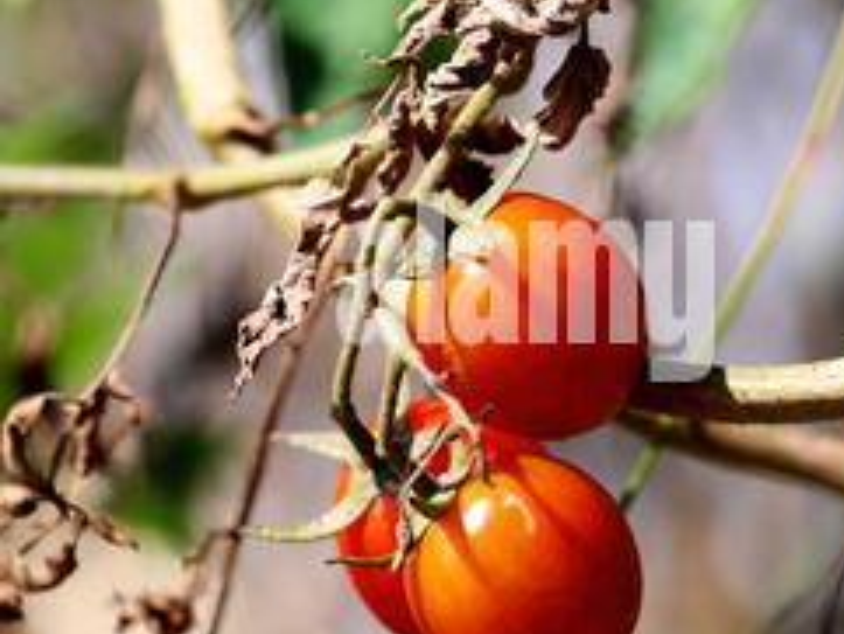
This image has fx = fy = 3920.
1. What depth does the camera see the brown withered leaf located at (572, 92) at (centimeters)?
~42.8 cm.
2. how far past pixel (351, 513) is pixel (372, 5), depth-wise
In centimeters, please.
~21.4 cm.
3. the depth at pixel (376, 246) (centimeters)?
~42.2 cm.
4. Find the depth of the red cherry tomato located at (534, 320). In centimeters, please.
~42.1 cm.
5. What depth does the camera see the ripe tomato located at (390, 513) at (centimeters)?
~44.2 cm.
